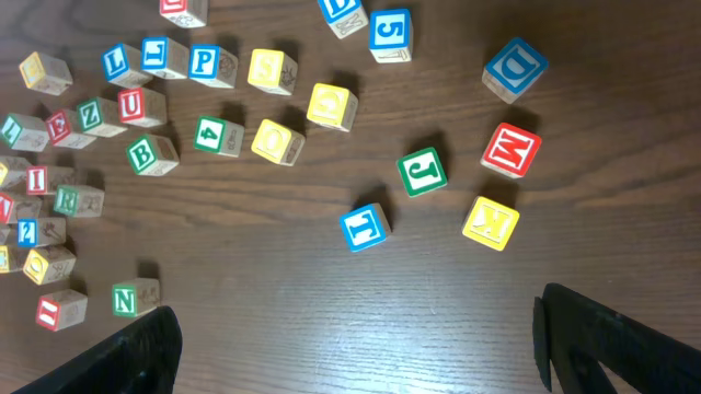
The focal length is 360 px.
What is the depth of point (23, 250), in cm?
40.5
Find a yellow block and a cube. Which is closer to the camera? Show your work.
Yellow block: at (493, 219), depth: about 25.0 cm
Cube: at (274, 66), depth: about 29.8 cm
Compare the depths: 25.0 < 29.8
Closer: yellow block
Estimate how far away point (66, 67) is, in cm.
40.1
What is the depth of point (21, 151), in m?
0.425
